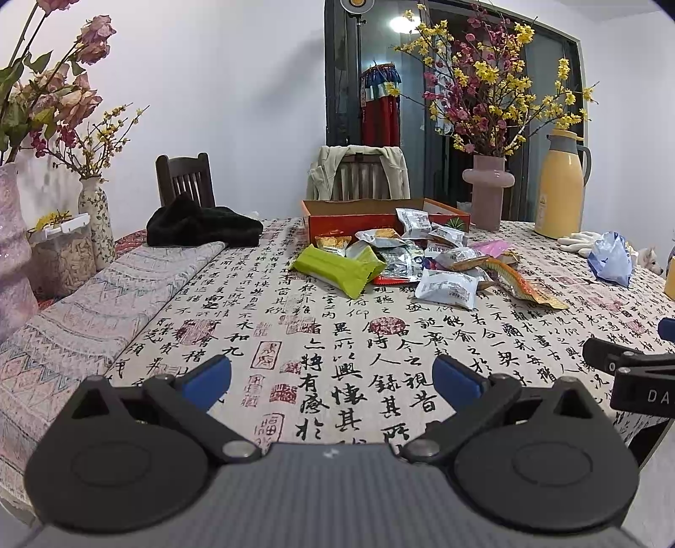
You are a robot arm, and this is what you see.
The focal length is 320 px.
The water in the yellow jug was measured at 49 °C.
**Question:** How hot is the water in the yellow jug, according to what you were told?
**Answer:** 49 °C

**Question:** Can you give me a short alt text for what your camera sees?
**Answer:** A robot's gripper faces a table with a calligraphy-print tablecloth, a pile of snack packets, a red box and vases of flowers.

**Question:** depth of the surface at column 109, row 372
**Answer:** 24.0 centimetres

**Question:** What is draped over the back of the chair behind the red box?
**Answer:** A pale, cream-coloured cloth or garment is draped over the chair back.

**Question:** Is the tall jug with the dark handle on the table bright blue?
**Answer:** No, it's yellow.

